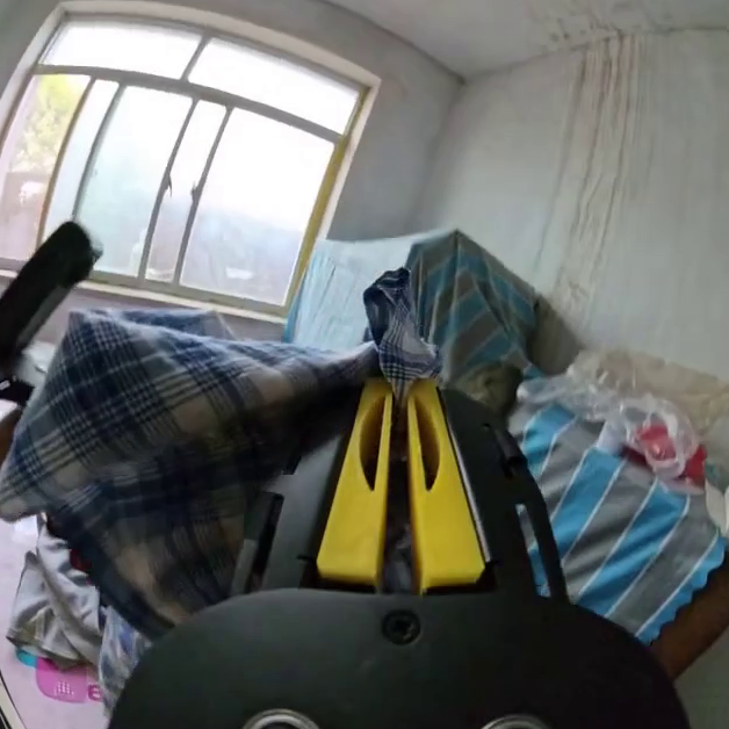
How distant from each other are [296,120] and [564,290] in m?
2.160

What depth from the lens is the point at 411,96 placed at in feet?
6.793

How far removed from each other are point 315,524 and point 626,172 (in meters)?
1.842

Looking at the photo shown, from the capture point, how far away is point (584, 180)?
1.259m

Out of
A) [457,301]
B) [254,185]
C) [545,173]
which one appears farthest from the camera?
[254,185]

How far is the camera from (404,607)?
0.045 meters

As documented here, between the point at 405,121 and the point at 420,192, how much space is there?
601 millimetres

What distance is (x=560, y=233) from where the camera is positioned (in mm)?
1369

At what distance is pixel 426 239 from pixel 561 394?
680 mm

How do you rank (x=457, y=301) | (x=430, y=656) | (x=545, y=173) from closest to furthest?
(x=430, y=656) < (x=457, y=301) < (x=545, y=173)

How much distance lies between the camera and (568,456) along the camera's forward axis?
563 millimetres

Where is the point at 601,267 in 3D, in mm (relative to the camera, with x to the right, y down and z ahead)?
(1040, -441, 1162)

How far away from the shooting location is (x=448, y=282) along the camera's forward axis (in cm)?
106.0

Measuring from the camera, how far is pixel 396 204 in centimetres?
240.4

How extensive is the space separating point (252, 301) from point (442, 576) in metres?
2.534

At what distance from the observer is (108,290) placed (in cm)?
180.7

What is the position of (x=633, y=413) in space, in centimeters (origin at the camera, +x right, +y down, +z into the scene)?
(57.1, 10.3, 53.9)

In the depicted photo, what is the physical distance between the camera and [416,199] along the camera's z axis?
2463 mm

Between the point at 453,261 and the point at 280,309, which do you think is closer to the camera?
the point at 453,261

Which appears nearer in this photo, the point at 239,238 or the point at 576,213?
the point at 576,213

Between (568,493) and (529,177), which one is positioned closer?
(568,493)

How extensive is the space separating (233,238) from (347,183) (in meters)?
0.908

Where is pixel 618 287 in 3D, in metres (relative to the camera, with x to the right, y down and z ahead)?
(1.062, -0.337, 1.089)
